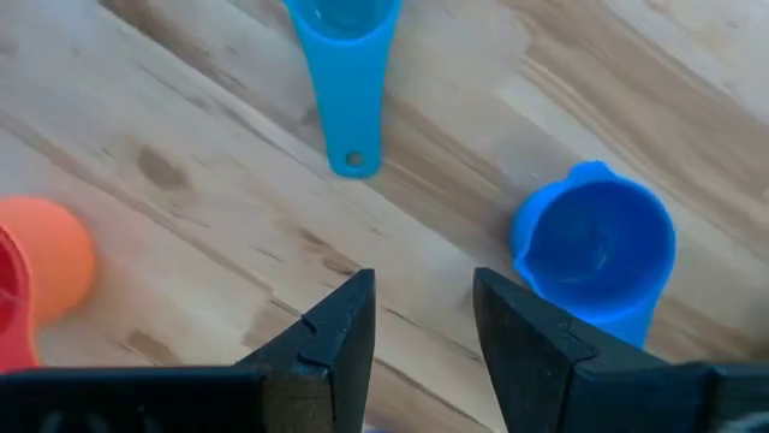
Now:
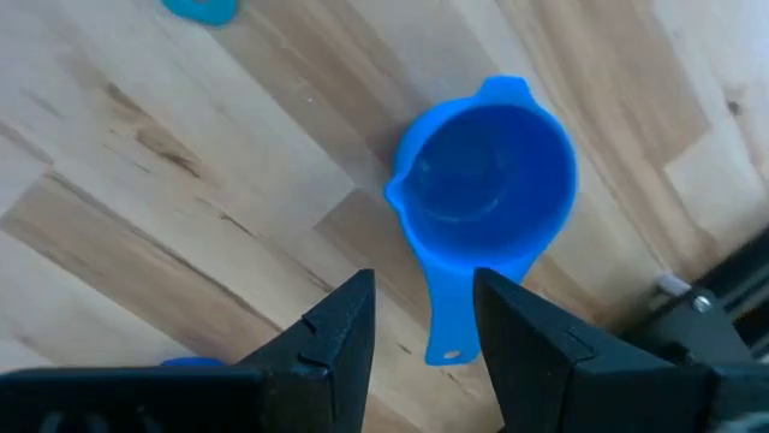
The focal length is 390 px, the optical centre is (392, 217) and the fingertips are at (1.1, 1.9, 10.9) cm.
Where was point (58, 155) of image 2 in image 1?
[276, 285]
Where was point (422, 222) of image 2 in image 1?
[549, 286]
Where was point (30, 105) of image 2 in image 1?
[259, 255]
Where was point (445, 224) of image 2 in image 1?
[568, 285]
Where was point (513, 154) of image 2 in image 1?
[611, 218]
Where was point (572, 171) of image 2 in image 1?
[667, 222]
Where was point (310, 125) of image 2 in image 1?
[441, 229]
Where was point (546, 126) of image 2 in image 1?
[633, 192]
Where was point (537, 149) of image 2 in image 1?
[634, 212]
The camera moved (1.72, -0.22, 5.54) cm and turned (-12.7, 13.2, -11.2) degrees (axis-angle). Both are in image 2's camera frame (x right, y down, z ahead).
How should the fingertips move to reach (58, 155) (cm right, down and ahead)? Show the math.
Match in image 1: (276, 285)
Lens distortion: small
Corrected for the turn = (276, 285) rotated by (12.7, -13.2, 11.2) degrees = (167, 165)
Disparity in x = 167 - 58 = 109 px
Pixels from centre = 167 - 392 = -225 px
Depth = (focal length * move right - pixels from centre * move ahead) / disparity = (390 * 1.72 - (-225) * 5.54) / 109 = (670.8 - (-1246.5)) / 109 = 1917.3 / 109 = 17.6 cm
Right of the camera: about -15.3 cm
Down from the camera: about -2.8 cm
Offset = (right, down, depth) - fingertips = (-15.3, -2.8, 17.6) - (1.1, 1.9, 10.9) = (-16.4, -4.7, 6.7) cm
Between the fingers? no
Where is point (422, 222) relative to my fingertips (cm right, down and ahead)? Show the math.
Match in image 1: (549, 286)
Lens distortion: small
Corrected for the turn = (549, 286) rotated by (12.7, -13.2, 11.2) degrees = (443, 216)
Disparity in x = 443 - 422 = 21 px
Pixels from centre = 443 - 392 = 51 px
Depth = (focal length * move right - pixels from centre * move ahead) / disparity = (390 * 1.72 - 51 * 5.54) / 21 = (670.8 - 282.54) / 21 = 388.26 / 21 = 18.5 cm
Right of the camera = (x - centre x) * depth / focal length = (422 - 392) * 18.5 / 390 = 1.4 cm
Down from the camera = (y - centre y) * depth / focal length = (222 - 217) * 18.5 / 390 = 0.2 cm
Offset = (right, down, depth) - fingertips = (1.4, 0.2, 18.5) - (1.1, 1.9, 10.9) = (0.3, -1.7, 7.6) cm
Between the fingers? no
